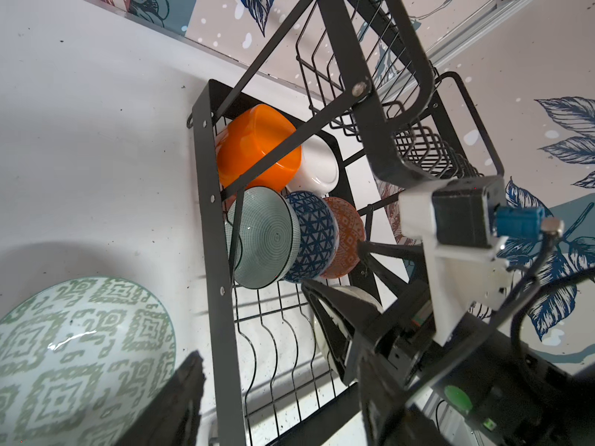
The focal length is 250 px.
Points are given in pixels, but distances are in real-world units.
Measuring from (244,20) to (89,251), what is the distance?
0.440m

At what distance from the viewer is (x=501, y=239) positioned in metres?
0.141

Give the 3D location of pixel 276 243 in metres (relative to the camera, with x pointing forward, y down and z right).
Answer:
(0.278, 0.021, -0.025)

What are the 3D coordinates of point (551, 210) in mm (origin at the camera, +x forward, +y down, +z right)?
(564, -25, 524)

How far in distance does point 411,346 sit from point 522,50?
2.360 feet

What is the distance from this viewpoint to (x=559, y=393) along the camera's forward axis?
0.468 feet

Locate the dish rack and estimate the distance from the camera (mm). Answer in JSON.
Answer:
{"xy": [210, 216], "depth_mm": 273}

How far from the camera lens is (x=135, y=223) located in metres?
0.263

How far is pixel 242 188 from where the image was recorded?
0.255m

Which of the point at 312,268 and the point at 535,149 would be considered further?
the point at 535,149

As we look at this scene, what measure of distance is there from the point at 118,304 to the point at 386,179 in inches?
9.40

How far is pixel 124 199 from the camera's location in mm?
262

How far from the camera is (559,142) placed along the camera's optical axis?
54.7 centimetres

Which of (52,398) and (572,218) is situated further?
(572,218)

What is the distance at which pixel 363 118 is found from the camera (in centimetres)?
15.8

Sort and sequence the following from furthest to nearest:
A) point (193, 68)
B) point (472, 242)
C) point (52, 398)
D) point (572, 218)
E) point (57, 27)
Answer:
1. point (572, 218)
2. point (193, 68)
3. point (57, 27)
4. point (52, 398)
5. point (472, 242)

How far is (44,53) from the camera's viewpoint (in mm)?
247

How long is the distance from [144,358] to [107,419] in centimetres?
4.4
